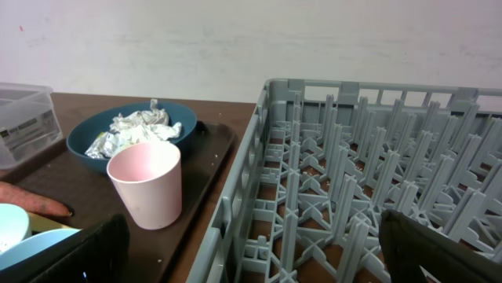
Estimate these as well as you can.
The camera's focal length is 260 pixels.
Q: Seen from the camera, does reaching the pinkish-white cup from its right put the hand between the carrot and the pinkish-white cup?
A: No.
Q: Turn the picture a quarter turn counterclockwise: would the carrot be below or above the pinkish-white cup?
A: Below.
